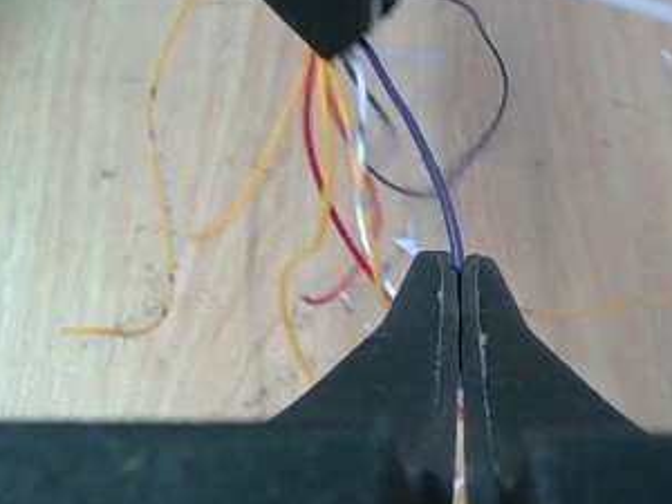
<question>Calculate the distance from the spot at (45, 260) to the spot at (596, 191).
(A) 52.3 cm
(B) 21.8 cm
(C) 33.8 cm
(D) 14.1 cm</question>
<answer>(B) 21.8 cm</answer>
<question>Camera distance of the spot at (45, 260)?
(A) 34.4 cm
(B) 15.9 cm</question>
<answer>(A) 34.4 cm</answer>
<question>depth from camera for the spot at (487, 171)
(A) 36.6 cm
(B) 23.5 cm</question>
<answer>(A) 36.6 cm</answer>
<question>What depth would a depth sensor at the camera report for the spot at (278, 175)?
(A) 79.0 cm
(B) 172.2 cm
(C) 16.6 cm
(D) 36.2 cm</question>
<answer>(D) 36.2 cm</answer>
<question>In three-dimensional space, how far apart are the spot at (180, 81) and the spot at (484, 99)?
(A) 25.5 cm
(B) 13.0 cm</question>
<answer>(B) 13.0 cm</answer>
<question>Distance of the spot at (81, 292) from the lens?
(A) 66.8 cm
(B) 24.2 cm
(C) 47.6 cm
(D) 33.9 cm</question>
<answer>(D) 33.9 cm</answer>
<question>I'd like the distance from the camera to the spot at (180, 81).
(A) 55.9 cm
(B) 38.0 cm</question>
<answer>(B) 38.0 cm</answer>
